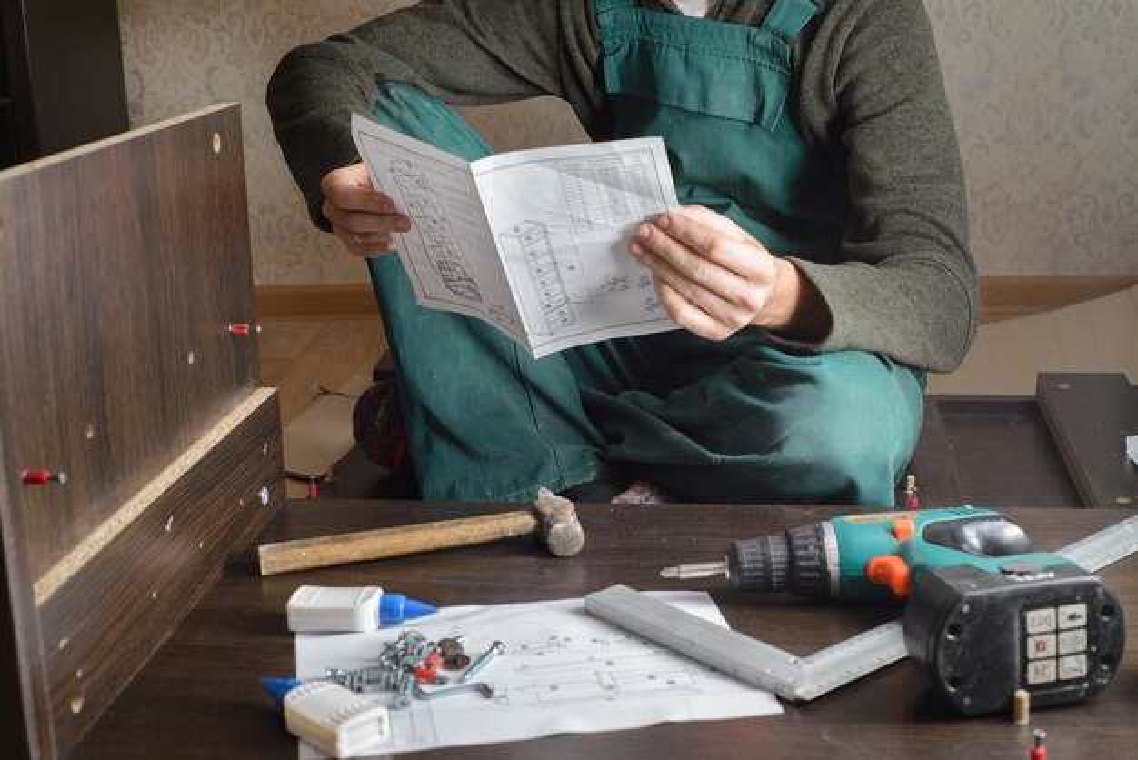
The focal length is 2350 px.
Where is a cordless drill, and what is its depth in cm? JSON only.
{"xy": [953, 599], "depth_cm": 146.4}
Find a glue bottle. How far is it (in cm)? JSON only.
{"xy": [349, 608], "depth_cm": 161.9}
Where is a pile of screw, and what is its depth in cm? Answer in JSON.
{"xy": [413, 670], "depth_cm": 154.3}
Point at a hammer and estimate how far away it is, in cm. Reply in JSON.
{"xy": [431, 537], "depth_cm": 176.2}
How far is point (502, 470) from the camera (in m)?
2.23
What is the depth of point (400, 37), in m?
2.39
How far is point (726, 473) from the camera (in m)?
2.14
